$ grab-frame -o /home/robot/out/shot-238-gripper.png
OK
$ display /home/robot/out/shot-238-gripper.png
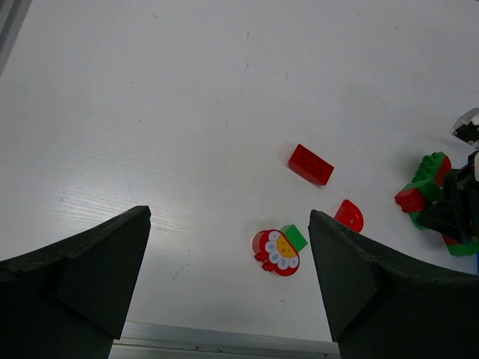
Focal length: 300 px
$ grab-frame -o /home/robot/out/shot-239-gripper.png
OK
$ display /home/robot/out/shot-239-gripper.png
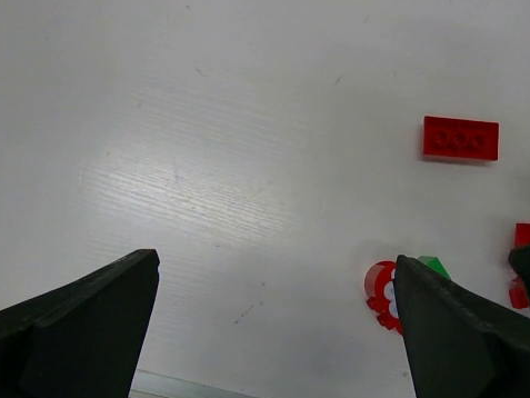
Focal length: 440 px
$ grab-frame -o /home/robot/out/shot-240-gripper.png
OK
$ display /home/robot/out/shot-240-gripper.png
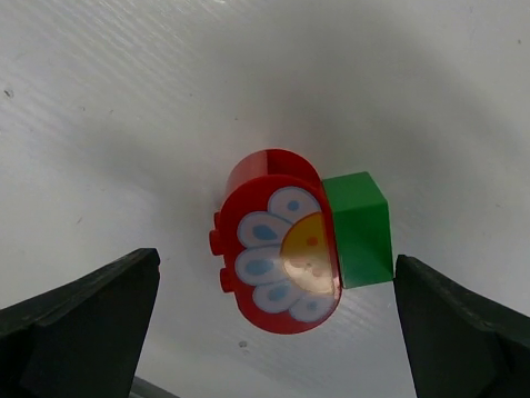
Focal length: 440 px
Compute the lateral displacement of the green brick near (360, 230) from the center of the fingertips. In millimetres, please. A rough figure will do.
29 mm right.

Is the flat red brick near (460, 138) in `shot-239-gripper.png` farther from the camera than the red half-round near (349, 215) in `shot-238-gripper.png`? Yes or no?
No.

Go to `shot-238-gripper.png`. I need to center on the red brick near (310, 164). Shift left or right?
Right.

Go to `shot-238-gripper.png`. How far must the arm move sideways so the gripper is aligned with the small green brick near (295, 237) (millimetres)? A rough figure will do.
77 mm right.

